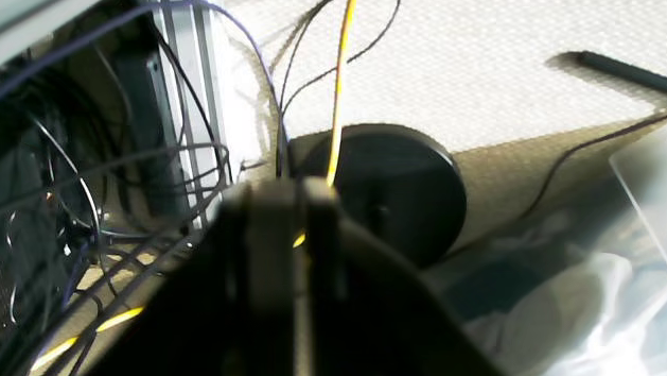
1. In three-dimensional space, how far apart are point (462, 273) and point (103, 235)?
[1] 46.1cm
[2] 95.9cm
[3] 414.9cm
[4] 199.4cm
1
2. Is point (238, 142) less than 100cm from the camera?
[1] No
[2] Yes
2
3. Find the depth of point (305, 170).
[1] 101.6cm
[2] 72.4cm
2
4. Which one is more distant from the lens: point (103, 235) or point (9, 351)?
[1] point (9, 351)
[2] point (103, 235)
2
